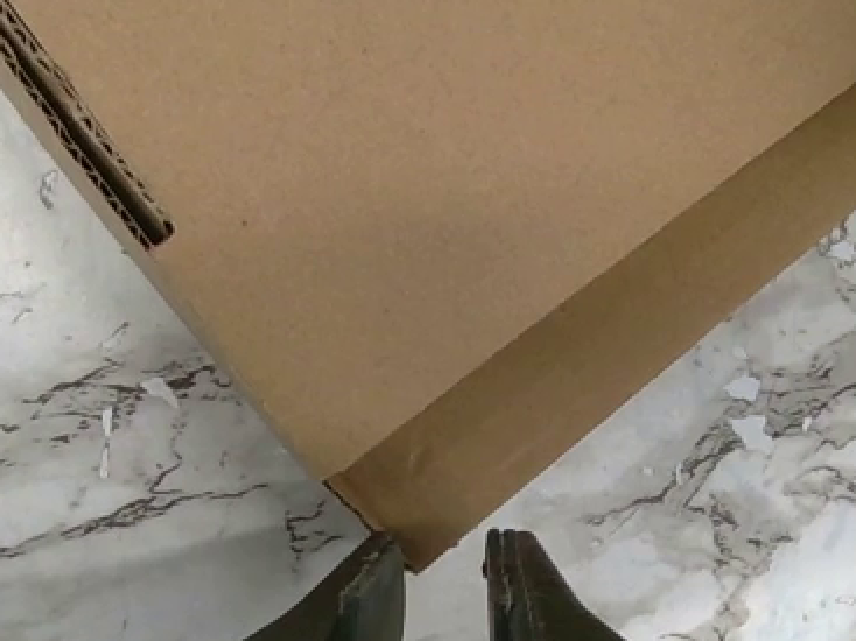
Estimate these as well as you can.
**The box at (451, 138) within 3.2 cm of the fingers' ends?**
no

